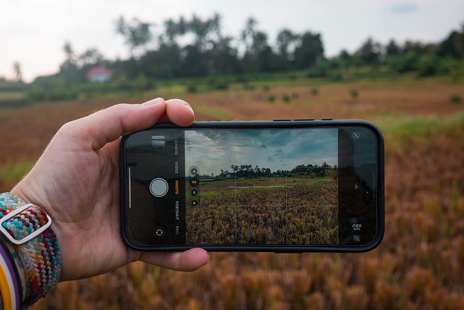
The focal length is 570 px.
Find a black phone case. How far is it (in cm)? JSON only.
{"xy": [269, 126], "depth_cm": 32.7}
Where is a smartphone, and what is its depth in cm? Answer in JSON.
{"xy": [254, 187], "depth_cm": 32.6}
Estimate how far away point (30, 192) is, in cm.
32.9
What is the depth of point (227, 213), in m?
0.329
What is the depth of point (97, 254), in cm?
33.6
